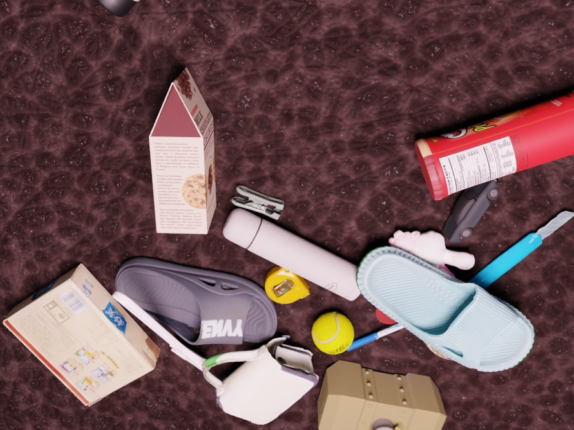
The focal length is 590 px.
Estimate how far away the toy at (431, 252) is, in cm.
87.7
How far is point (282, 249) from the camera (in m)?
0.855
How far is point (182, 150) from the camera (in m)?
0.769
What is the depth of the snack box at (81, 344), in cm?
97.0
